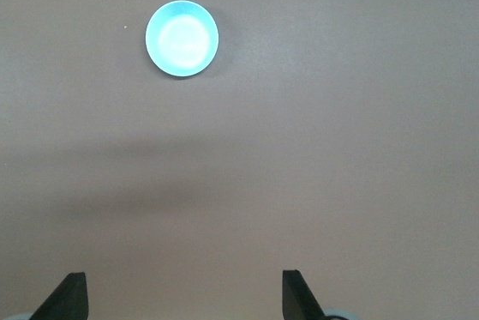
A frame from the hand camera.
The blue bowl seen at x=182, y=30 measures 12.1 centimetres across.
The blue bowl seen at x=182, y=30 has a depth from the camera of 57.8 centimetres.
